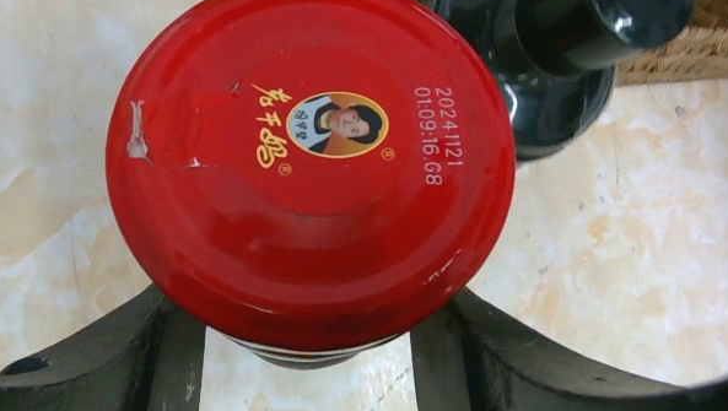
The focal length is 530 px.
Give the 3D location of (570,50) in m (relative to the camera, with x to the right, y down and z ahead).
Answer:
(0.036, -0.027, 0.096)

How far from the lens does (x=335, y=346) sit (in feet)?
0.27

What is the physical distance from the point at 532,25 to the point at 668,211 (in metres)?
0.23

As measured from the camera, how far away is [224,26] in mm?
92

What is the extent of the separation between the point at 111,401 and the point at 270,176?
0.04 metres

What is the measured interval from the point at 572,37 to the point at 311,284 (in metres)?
0.06

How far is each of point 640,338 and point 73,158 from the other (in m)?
0.28

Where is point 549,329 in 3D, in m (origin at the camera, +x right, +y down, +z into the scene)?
(0.087, 0.059, 0.261)

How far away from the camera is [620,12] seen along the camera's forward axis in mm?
84

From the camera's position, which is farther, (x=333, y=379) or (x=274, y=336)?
(x=333, y=379)

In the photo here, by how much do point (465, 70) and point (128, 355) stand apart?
0.07 meters

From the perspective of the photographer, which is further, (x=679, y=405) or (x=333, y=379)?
(x=333, y=379)

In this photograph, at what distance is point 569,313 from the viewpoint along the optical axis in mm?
266

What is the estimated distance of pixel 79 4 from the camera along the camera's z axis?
0.637ft

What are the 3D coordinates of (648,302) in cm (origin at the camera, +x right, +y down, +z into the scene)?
(14.3, 4.9, 28.4)

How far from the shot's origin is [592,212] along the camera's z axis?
0.28 metres

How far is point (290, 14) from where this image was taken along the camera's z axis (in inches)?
3.69

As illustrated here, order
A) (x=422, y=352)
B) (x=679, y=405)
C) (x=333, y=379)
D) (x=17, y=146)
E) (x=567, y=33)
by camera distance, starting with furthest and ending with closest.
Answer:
(x=333, y=379), (x=17, y=146), (x=422, y=352), (x=567, y=33), (x=679, y=405)

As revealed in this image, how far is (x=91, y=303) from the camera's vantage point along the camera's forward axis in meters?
0.19

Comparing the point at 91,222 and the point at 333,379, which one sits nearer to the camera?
the point at 91,222

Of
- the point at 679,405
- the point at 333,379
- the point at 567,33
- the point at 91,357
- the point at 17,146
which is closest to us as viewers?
the point at 679,405

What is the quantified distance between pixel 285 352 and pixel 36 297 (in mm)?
144

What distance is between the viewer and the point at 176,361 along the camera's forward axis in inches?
3.72
